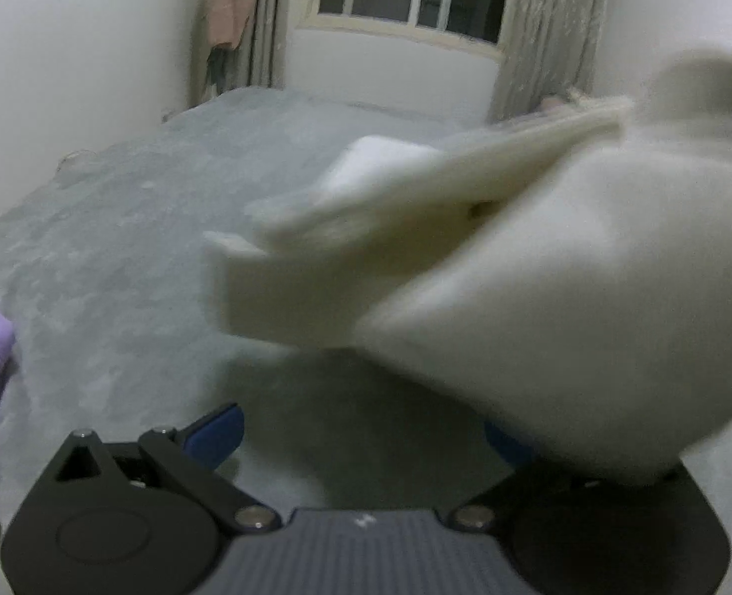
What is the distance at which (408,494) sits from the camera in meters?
0.158

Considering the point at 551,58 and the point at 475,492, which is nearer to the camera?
the point at 475,492

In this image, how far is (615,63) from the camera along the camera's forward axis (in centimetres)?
177.4

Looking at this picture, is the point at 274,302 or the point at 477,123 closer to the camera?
the point at 274,302

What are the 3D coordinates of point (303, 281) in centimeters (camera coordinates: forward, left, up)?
(15.3, 2.6, 0.7)

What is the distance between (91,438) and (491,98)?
274.6 cm

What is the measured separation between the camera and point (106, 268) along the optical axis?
0.258 meters

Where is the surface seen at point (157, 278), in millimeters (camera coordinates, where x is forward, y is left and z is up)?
(260, 164, 17)

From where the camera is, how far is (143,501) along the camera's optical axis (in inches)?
2.17

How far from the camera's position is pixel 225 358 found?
0.689ft

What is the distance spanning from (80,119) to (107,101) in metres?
0.209

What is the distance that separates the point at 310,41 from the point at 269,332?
250.0 centimetres

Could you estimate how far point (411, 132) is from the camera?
0.911 meters

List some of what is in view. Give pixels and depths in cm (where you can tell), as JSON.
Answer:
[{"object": "white garment", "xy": [531, 275]}, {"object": "grey bed", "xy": [107, 215], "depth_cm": 32.9}]

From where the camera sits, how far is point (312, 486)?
15.5cm

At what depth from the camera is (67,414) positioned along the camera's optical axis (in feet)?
0.487

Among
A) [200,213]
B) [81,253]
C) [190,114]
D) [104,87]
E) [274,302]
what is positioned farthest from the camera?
[104,87]

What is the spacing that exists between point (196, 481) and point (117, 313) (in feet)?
0.684
